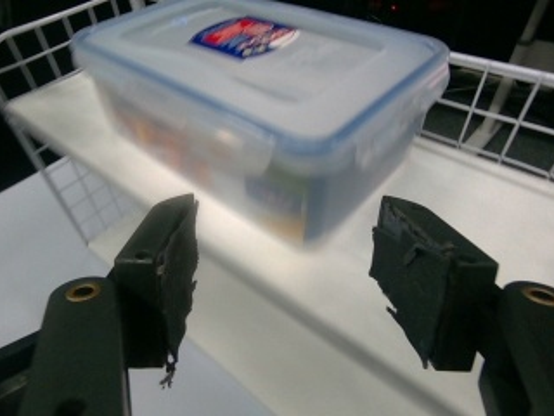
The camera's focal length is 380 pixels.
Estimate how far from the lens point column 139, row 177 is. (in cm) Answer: Around 22.9 cm
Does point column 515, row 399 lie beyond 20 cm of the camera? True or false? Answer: False
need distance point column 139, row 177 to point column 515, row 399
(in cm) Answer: Around 21.2 cm
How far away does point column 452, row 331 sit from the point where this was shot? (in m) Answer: Around 0.077 m
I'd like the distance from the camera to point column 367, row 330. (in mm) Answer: Around 158 mm
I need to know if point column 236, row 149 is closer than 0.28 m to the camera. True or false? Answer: True
